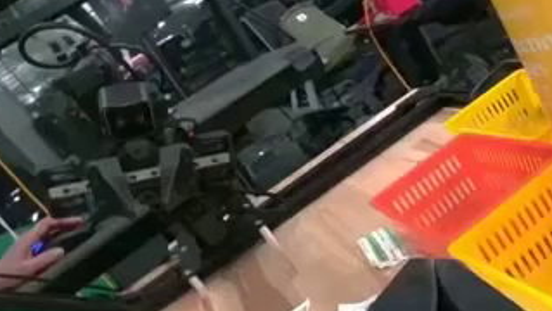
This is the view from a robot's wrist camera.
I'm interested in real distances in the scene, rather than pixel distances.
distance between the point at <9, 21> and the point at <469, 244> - 374.0 centimeters
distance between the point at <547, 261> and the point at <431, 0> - 254.6 centimeters
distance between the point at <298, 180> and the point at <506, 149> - 39.1 centimeters
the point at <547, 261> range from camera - 35.0 centimeters
